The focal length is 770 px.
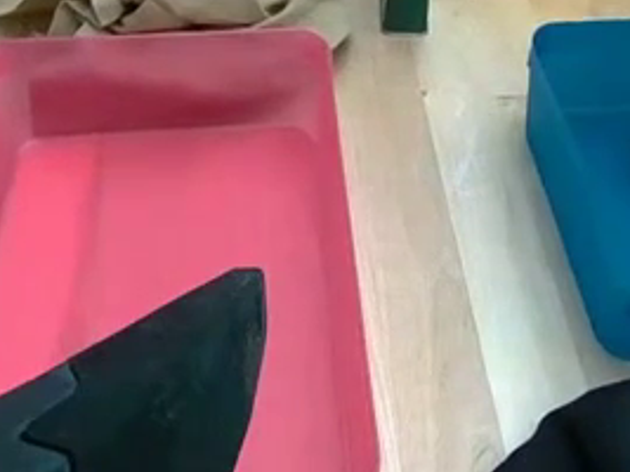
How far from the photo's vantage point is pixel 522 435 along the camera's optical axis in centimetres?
34.6

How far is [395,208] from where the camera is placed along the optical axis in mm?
421

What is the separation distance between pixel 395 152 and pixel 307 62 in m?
0.074

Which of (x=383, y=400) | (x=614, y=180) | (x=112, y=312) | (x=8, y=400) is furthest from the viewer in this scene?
(x=614, y=180)

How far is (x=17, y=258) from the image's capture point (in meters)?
0.408

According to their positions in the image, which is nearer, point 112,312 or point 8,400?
point 8,400

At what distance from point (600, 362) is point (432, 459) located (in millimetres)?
97

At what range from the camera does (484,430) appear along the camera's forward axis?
0.347m

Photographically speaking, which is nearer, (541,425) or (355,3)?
(541,425)

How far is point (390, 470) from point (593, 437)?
8.8cm

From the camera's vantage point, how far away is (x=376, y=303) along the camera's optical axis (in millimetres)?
387

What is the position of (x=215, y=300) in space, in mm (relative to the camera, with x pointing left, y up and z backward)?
(11, -8, -95)

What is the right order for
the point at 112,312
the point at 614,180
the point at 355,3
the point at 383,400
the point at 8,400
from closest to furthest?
the point at 8,400, the point at 383,400, the point at 112,312, the point at 614,180, the point at 355,3

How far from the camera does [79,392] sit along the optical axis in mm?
73

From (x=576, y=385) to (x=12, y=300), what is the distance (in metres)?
0.274

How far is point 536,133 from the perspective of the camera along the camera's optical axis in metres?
0.421

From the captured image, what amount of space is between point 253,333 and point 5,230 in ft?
1.145

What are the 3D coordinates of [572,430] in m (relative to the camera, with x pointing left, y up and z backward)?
(-0.108, -0.082, -0.317)

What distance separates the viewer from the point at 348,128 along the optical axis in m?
0.457

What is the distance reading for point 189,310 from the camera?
3.63 inches

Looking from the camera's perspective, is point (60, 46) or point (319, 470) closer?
point (319, 470)

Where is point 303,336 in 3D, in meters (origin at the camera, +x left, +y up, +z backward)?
(0.004, -0.048, -0.377)

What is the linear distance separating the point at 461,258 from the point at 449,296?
0.080 ft
